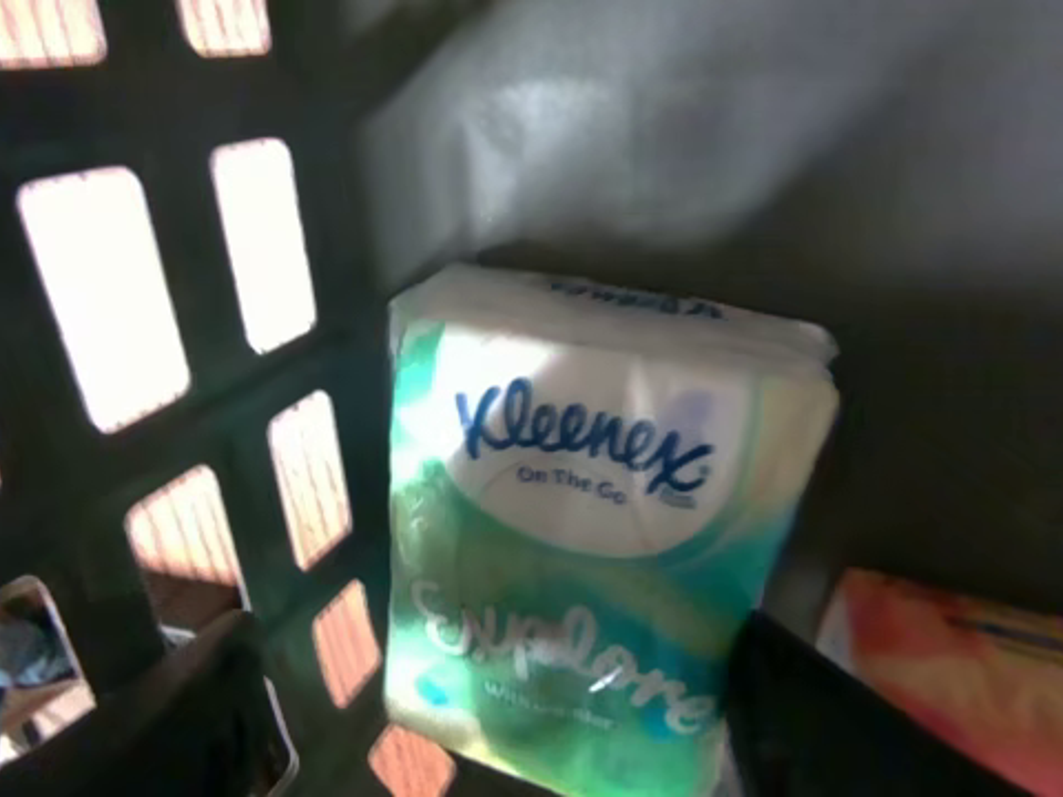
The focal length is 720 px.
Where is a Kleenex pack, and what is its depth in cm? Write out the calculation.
Position in the image: (616, 412)
Endpoints: (392, 508), (770, 568)
Size in pixels = sqrt((770 - 392)**2 + (568 - 508)**2) = 383 px
Actual size ~ 4.6 cm
Distance from the camera = focal length * actual size / size in pixels = 720 * 4.6 / 383 = 8.6 cm
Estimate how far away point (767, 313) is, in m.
0.10
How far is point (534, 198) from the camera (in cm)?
10.2
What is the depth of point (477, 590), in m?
0.09
